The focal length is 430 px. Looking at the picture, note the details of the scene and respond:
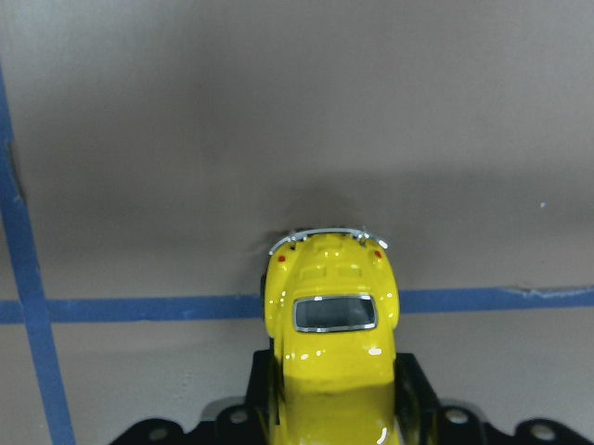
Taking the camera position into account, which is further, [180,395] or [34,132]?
[180,395]

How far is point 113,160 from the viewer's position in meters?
0.157

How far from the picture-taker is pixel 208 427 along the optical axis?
116mm

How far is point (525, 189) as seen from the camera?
0.164 metres

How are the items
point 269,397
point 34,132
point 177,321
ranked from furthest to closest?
1. point 177,321
2. point 34,132
3. point 269,397

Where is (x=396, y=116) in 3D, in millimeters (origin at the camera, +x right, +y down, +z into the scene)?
(34, -38, 153)

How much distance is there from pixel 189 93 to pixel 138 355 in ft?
0.350

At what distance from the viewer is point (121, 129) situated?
0.154 meters

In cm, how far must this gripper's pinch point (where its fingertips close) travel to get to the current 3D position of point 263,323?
3.5

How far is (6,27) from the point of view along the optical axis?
0.461 feet

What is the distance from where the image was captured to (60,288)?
16.8 centimetres

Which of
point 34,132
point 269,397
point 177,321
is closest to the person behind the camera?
point 269,397

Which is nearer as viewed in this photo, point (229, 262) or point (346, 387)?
point (346, 387)

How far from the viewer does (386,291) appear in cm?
13.9

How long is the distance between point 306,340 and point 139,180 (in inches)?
3.35

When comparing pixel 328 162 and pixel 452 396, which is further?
pixel 452 396

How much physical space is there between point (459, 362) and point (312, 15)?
0.147 m

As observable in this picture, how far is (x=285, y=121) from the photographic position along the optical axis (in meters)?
0.151

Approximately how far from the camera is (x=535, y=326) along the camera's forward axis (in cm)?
17.9

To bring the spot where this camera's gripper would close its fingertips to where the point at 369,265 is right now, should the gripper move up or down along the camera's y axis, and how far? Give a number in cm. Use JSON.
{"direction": "up", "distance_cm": 4.4}

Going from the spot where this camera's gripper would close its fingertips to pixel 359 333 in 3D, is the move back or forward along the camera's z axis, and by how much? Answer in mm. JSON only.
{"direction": "back", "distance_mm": 30}

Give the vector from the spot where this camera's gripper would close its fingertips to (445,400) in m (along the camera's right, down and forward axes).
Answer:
(0.050, 0.017, 0.022)

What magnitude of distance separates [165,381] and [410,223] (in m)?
0.119

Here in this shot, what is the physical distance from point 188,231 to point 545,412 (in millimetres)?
172

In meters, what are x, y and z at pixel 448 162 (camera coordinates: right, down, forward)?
(0.055, -0.022, 0.159)

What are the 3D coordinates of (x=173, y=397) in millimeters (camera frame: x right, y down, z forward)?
(-53, 73, 179)

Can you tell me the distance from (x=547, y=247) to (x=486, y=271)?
0.083ft
